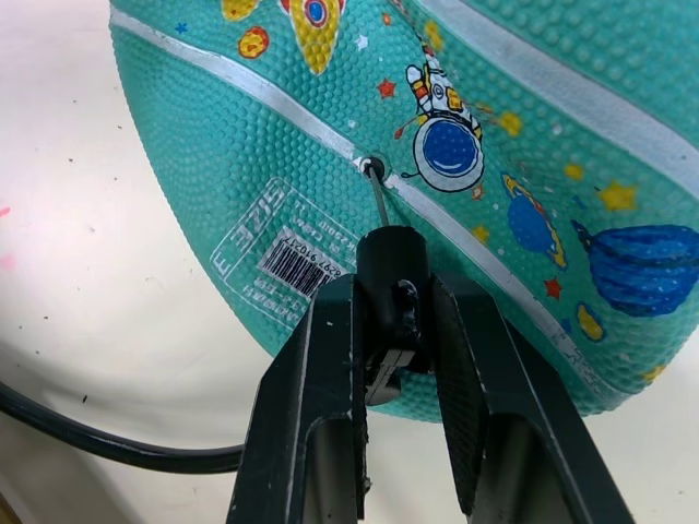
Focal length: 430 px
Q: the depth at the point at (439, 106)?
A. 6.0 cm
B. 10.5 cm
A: B.
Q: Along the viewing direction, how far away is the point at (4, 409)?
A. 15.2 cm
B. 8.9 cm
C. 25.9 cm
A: A.
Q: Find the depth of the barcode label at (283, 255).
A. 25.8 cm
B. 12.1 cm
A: B.
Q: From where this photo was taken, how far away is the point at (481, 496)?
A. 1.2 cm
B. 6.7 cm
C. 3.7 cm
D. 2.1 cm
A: B.
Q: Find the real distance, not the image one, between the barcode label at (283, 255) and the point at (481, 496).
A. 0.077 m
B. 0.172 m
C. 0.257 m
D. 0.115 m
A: A.
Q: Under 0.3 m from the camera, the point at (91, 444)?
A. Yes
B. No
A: A.
